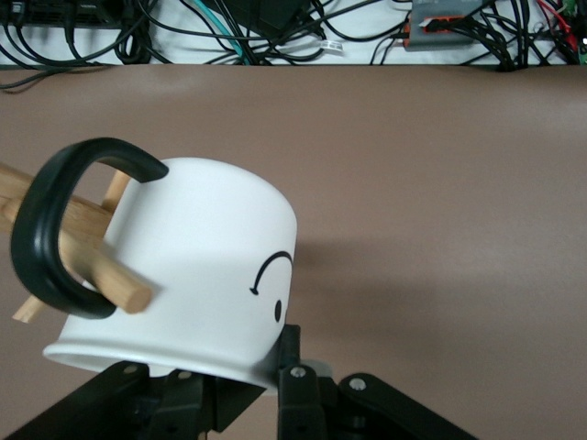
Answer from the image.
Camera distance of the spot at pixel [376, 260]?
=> approx. 44.9 centimeters
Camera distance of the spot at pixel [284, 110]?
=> approx. 47.9 centimeters
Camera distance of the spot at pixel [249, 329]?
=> approx. 12.5 centimeters
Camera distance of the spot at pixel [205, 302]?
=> approx. 11.8 centimeters
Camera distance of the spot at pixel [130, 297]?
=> approx. 10.8 centimeters
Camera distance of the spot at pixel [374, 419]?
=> approx. 9.9 centimeters
